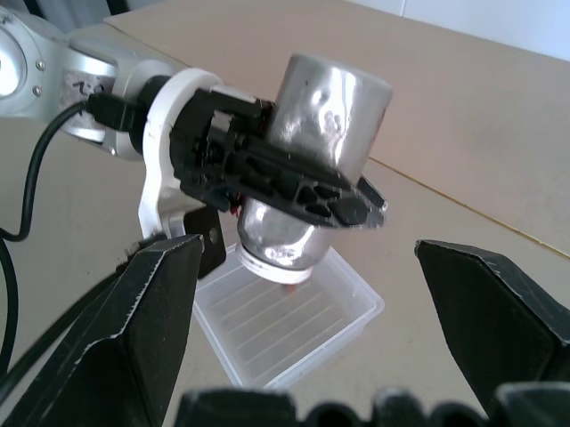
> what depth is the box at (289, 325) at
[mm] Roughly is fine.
Along the camera's viewing axis, the box at (289, 325) is 259mm out.
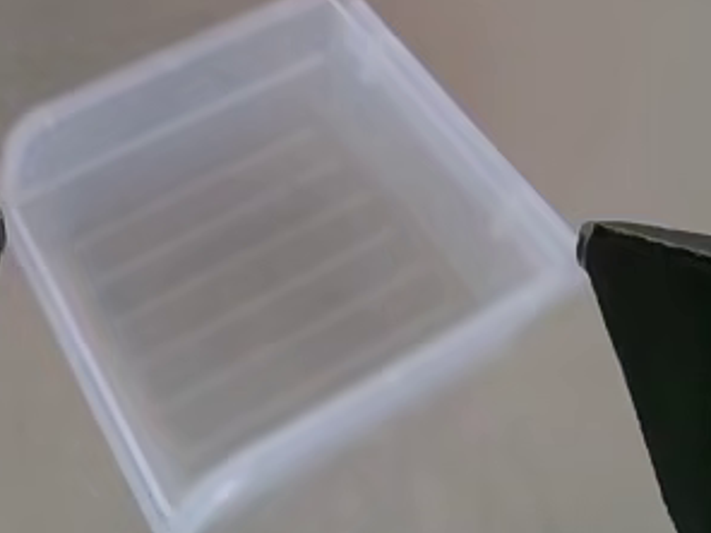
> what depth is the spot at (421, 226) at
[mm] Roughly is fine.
Along the camera's viewing axis, the spot at (421, 226) is 255mm out.
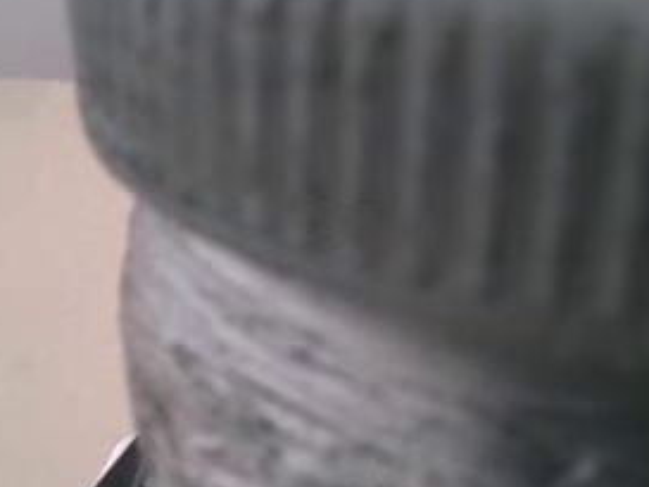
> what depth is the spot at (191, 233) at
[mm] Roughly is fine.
Along the camera's viewing axis, the spot at (191, 233) is 64mm out.
